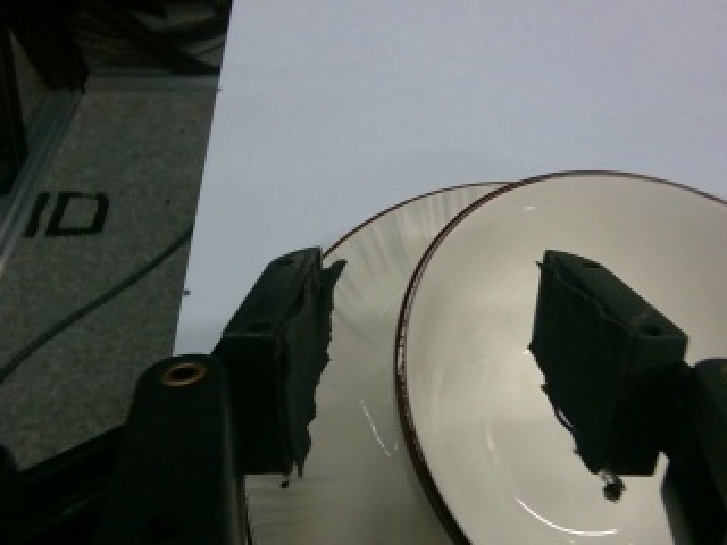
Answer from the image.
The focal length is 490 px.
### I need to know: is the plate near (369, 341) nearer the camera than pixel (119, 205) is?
Yes.

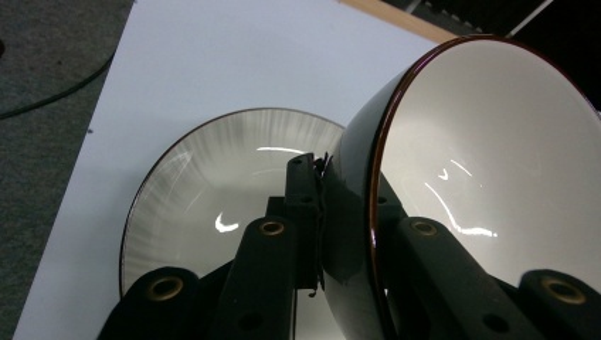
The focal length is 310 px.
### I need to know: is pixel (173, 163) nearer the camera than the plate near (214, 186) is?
Yes.

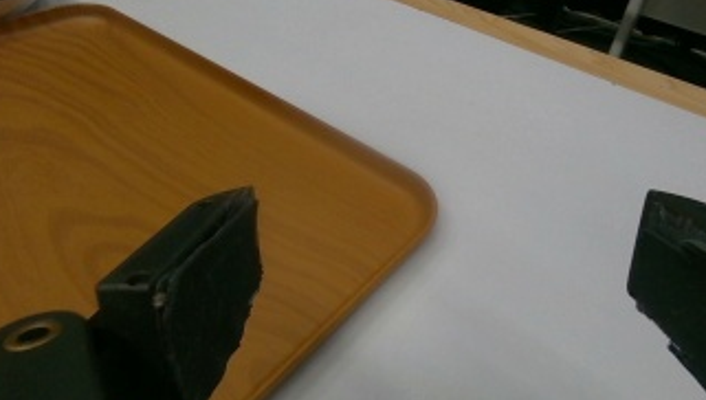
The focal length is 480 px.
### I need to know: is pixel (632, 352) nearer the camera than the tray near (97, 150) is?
Yes.

